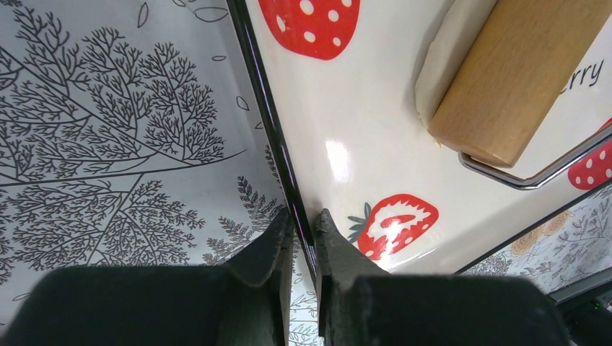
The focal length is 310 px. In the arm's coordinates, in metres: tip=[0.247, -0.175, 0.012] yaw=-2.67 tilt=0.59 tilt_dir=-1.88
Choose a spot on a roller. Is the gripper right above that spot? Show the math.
Roller: pixel (516, 68)
Spot straight below the gripper: (303, 215)
Offset right in the picture ≈ 0.089 m
Offset up in the picture ≈ 0.066 m
Picture right, in the arm's axes = (cos(yaw), sin(yaw)) = (cos(-2.67), sin(-2.67)) = (-0.891, -0.454)
Picture up, in the arm's axes = (-sin(yaw), cos(yaw)) = (0.454, -0.891)
Move = offset right * picture right + offset up * picture up = 0.089 * (-0.891, -0.454) + 0.066 * (0.454, -0.891) = (-0.049, -0.099) m
New position = tip + move = (0.247, -0.175) + (-0.049, -0.099) = (0.198, -0.274) m
Distance to move = sqrt((-0.049)^2 + (-0.099)^2) = 0.110 m
Lined up (within 0.02 m)? 0.110 >= 0.02, so no
